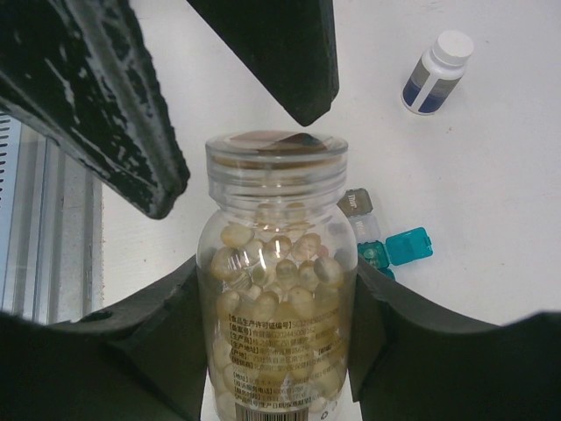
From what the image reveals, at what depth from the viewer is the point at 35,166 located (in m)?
0.37

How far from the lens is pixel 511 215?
37.7cm

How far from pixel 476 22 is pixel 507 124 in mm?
185

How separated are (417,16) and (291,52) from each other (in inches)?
19.71

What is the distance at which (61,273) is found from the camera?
1.070 feet

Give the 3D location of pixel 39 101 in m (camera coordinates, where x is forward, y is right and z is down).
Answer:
(0.057, -0.041, -0.019)

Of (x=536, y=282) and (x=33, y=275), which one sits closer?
(x=33, y=275)

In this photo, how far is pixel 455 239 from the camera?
361 mm

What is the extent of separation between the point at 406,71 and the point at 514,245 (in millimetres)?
254

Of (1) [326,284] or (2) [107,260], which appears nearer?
(1) [326,284]

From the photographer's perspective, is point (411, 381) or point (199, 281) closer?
point (411, 381)

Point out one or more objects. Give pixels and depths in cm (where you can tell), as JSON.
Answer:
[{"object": "small white bottle", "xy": [435, 71], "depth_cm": 36.6}, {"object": "clear pill bottle", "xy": [276, 298]}, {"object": "lid", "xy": [276, 162], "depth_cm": 8.0}]

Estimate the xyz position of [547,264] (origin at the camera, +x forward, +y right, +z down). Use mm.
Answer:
(356, 280, 54)

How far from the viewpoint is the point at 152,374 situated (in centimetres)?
7.3

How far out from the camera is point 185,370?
0.10m

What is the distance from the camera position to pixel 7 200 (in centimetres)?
35.1

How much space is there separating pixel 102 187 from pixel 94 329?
342 mm

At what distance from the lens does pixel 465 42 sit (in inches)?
14.02
